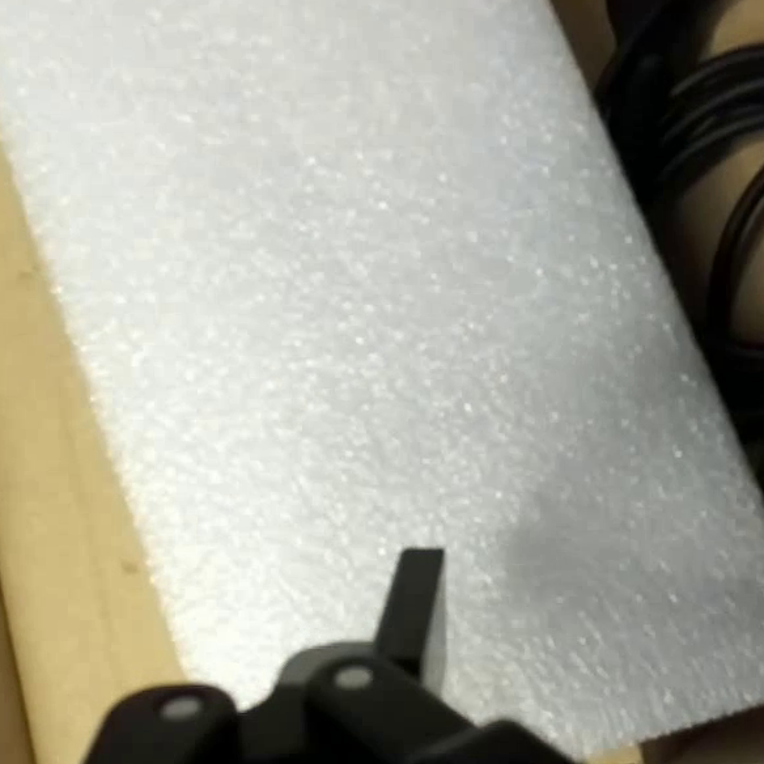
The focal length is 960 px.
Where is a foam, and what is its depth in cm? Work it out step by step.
Location: (395, 370)
Edge pixels: (108, 439), (652, 251)
Apparent size = √((652 - 108)² + (439 - 251)²) = 576 px
Physical size ≈ 11.1 cm
Distance = focal length · physical size / apparent size = 960 · 11.1 / 576 = 18.5 cm
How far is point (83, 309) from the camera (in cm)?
19.0
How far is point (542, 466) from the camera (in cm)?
17.4
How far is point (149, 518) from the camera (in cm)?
18.2
